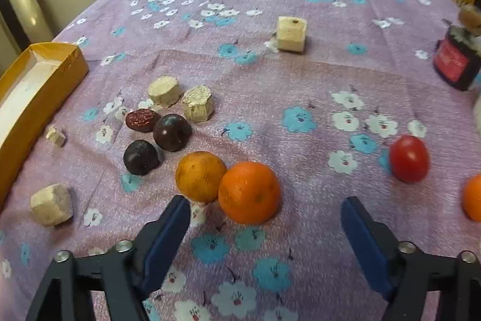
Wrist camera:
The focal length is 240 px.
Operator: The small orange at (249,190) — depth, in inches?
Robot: 4.7 in
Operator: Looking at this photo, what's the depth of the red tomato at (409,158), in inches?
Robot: 5.1 in
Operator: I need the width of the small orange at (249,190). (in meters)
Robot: 0.034 m
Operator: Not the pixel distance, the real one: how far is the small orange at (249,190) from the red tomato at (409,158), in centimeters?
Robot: 10.1 cm
